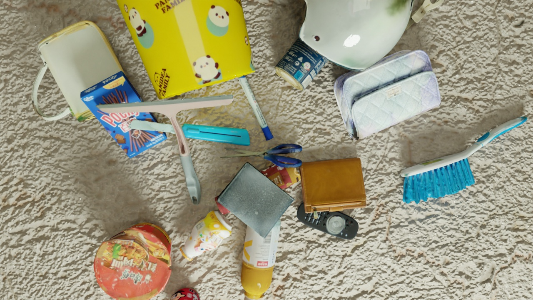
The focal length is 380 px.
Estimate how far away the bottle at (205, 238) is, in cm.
77.1
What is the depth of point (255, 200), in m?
0.726
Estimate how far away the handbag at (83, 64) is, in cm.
72.6
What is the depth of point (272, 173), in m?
0.747
